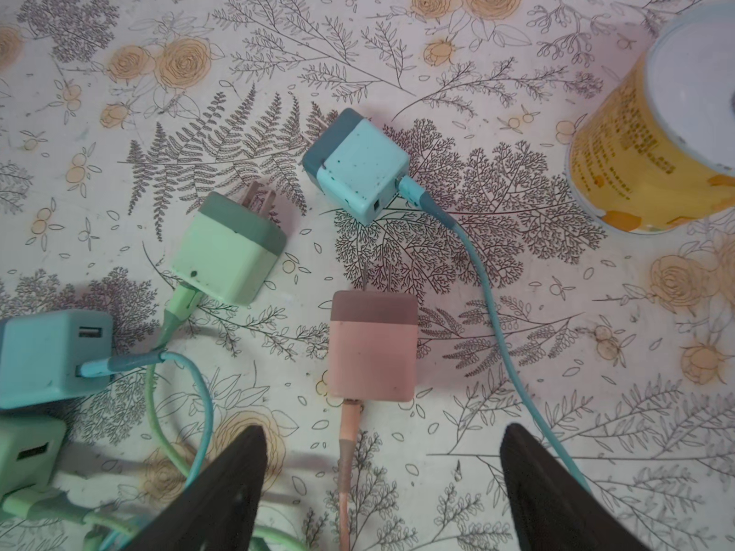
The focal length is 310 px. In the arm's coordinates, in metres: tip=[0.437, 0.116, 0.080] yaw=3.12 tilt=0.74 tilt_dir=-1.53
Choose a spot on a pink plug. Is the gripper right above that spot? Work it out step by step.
Pink plug: pixel (373, 351)
Where the gripper would land: (388, 410)
Offset right in the image ~ -0.006 m
Offset up in the image ~ 0.027 m
Image right, in the arm's axes = (cos(yaw), sin(yaw)) = (cos(3.12), sin(3.12)) = (-1.000, 0.022)
Image up, in the arm's axes = (-sin(yaw), cos(yaw)) = (-0.022, -1.000)
Move = offset right * image right + offset up * image up = -0.006 * (-1.000, 0.022) + 0.027 * (-0.022, -1.000) = (0.005, -0.027) m
Target = tip + move = (0.437, 0.116) + (0.005, -0.027) = (0.442, 0.089) m
Length of the move = sqrt(0.005**2 + (-0.027)**2) = 0.027 m
Lined up (within 0.02 m)? 0.027 >= 0.02, so no
